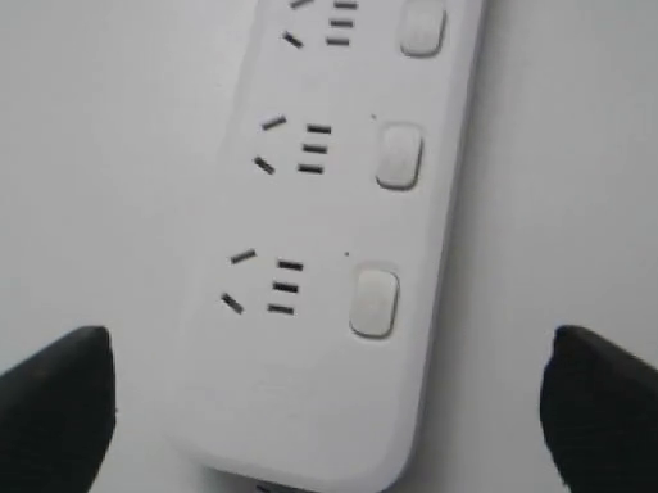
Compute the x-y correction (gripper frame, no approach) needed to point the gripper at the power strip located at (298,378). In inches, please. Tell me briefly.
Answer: The gripper should go 0.4 in left and 0.9 in down.
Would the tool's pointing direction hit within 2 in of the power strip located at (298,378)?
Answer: yes
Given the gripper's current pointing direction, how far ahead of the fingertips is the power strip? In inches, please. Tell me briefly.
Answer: Roughly 1.6 in ahead of the tips.
